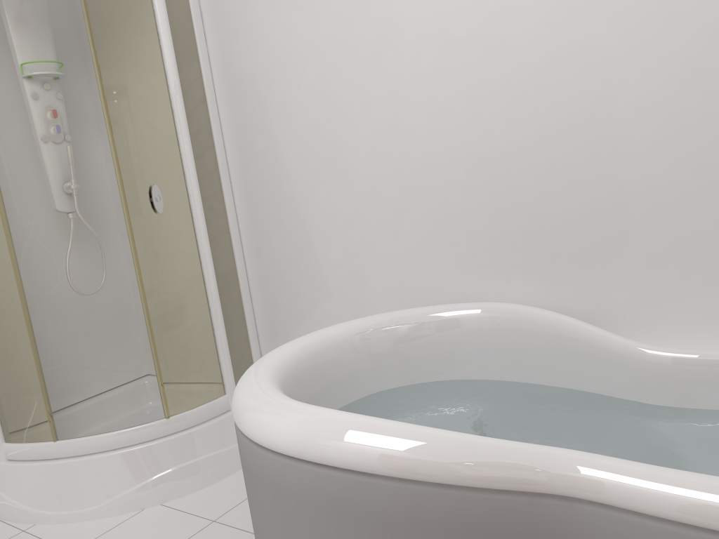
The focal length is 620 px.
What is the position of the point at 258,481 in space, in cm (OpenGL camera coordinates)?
(-21, -45, -132)

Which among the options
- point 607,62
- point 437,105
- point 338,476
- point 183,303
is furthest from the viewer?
point 183,303

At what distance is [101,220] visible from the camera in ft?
10.0

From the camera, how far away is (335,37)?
2176 mm

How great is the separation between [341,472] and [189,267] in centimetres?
145

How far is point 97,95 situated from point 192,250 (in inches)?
45.2

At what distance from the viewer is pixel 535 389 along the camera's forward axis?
1.77m

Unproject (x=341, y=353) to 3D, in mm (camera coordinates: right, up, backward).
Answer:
(-53, -250, -1858)

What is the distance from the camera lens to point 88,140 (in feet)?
9.92

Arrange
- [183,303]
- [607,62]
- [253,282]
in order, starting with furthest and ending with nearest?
[253,282], [183,303], [607,62]

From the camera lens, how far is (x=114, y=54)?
2193 millimetres

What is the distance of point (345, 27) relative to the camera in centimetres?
215

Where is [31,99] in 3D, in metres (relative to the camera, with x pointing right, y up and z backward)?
(-1.38, 0.72, -2.62)

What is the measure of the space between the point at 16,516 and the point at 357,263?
5.23ft

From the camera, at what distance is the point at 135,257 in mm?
2254

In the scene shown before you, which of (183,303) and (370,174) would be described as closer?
(370,174)

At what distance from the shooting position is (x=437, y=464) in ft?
3.57

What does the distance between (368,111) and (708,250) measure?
1145 mm

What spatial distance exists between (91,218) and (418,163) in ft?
5.79

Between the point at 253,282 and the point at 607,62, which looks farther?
the point at 253,282

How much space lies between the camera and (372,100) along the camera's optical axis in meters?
2.15

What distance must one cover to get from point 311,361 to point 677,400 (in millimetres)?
945

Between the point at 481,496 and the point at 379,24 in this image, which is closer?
the point at 481,496
